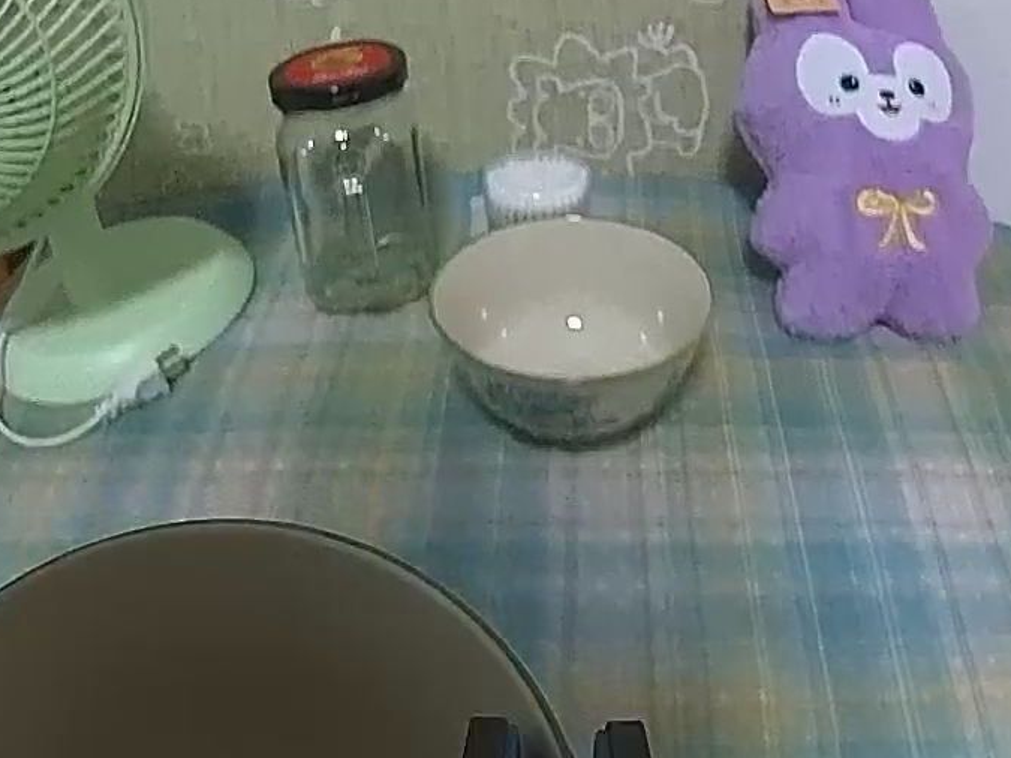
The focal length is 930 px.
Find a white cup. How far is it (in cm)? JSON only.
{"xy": [538, 188], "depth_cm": 45.8}
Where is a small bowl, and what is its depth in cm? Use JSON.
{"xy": [569, 325], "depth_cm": 44.4}
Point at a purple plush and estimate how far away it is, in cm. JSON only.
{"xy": [870, 162], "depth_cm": 43.3}
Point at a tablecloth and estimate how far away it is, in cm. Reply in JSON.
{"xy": [914, 537], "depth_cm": 39.2}
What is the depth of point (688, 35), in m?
0.506
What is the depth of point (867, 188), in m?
0.437
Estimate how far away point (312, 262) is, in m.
0.479
